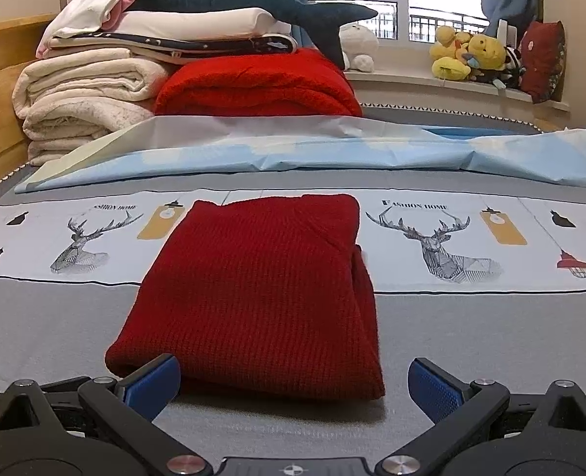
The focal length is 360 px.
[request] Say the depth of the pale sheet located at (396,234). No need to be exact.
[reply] 0.57 m
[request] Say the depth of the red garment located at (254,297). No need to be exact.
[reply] 0.34 m
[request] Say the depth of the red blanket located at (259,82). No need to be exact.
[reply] 0.89 m
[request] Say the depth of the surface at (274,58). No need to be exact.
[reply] 0.94 m
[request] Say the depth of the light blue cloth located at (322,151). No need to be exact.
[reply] 0.88 m
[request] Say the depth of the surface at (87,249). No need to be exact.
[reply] 0.59 m
